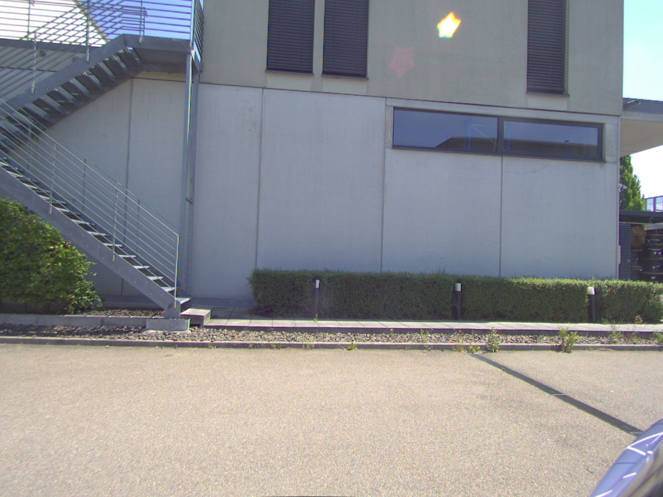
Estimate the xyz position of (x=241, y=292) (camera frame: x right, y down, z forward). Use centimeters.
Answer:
(-201, 93, 909)

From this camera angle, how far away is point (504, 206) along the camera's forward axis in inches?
394

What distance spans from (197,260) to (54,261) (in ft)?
9.13

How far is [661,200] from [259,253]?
60.4 metres

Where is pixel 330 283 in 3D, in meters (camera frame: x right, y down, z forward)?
(-0.02, 0.67, 8.10)

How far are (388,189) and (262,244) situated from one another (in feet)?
10.4

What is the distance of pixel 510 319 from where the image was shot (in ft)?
28.0

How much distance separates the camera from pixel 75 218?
24.3ft

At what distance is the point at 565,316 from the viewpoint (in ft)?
29.2

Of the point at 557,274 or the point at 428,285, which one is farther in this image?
the point at 557,274

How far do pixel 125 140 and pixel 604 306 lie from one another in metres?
11.0

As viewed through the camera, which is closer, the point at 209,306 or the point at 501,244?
the point at 209,306

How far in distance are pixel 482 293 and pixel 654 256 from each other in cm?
1692

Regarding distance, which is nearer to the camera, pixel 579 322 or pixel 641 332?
pixel 641 332

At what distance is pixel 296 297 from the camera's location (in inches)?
316

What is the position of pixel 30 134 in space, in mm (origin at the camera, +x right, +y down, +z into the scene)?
(-5600, -2042, 7354)

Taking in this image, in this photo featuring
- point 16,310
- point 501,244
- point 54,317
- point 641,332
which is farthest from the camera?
point 501,244

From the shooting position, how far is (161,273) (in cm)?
763

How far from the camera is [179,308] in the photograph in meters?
7.61

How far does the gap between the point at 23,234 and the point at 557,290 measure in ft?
32.7

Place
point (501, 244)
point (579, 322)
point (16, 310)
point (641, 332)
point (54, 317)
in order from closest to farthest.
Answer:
point (54, 317)
point (16, 310)
point (641, 332)
point (579, 322)
point (501, 244)

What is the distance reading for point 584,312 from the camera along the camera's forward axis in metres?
8.88

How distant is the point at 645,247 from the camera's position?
2049 centimetres
